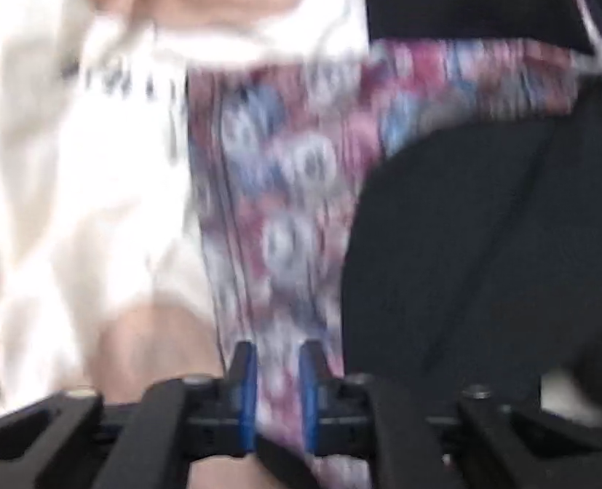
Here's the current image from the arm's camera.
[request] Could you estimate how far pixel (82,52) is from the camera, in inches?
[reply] Roughly 10.6 in from the viewpoint.
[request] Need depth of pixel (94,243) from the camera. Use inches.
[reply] 10.0 in, roughly.
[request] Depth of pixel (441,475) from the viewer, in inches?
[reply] It's roughly 2.7 in from the lens.
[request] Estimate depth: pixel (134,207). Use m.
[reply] Approximately 0.267 m.
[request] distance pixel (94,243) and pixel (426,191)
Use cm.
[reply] About 18.9 cm.
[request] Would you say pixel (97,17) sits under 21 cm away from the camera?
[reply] No
